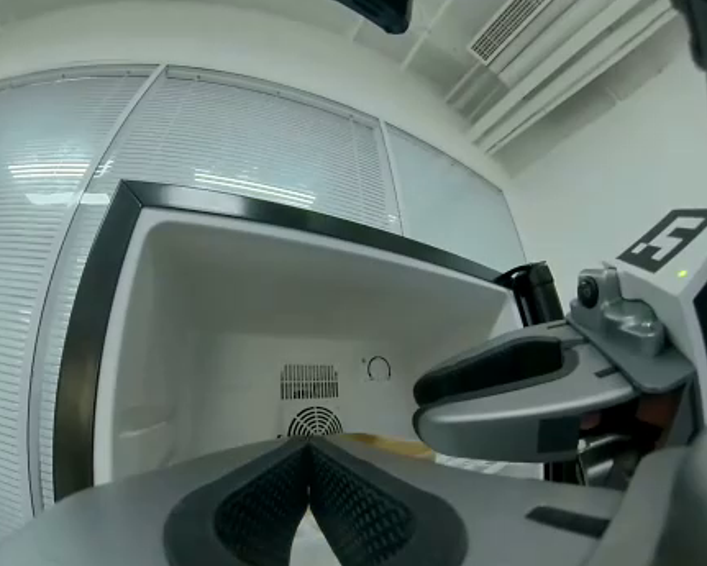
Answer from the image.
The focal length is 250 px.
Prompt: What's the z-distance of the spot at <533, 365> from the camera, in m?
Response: Roughly 0.139 meters from the viewpoint.

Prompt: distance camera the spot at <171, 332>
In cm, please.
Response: Roughly 16.2 centimeters from the viewpoint.

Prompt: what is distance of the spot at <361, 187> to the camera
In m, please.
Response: Somewhere near 0.977 meters.

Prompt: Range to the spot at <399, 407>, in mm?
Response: About 377 millimeters from the camera.

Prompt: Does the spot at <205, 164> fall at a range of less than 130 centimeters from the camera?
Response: Yes

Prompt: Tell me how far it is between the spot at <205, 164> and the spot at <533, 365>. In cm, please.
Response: It comes to 91.2 centimeters.

